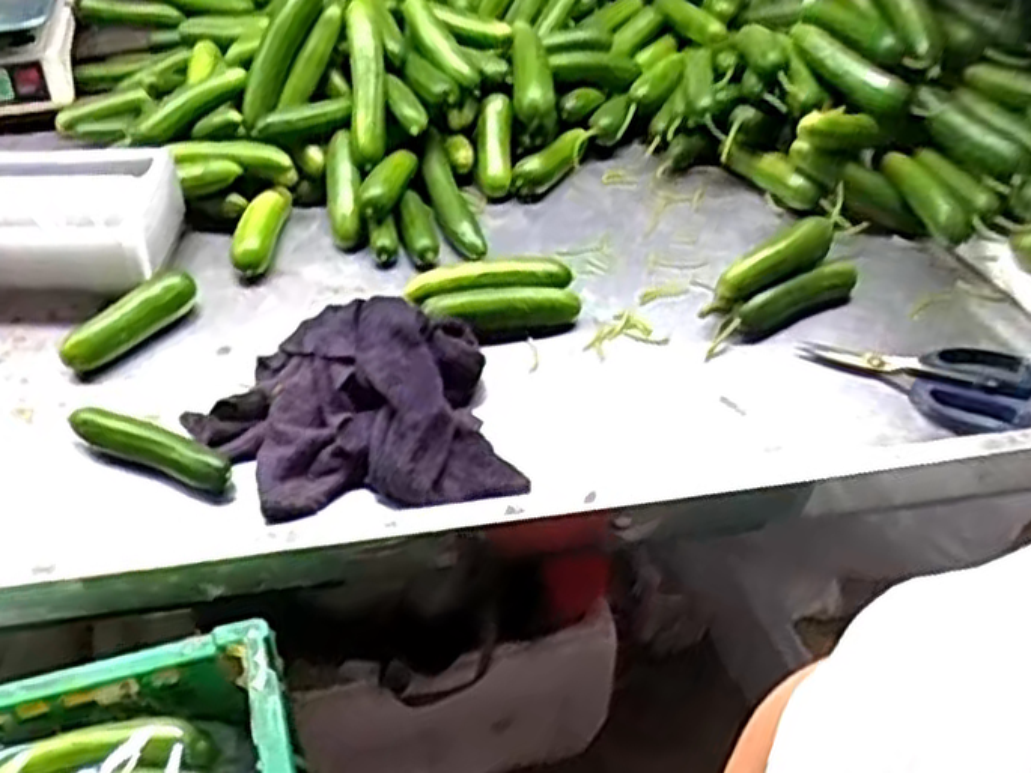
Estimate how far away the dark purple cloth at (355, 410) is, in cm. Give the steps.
Opposite edges: (183, 424), (480, 387)
Real size ~ 21.3 cm
Apparent size = sqrt((480 - 183)**2 + (424 - 387)**2) = 299 px
Focal length ~ 1030 px
Depth = focal length * real size / apparent size = 1030 * 21.3 / 299 = 73.4 cm
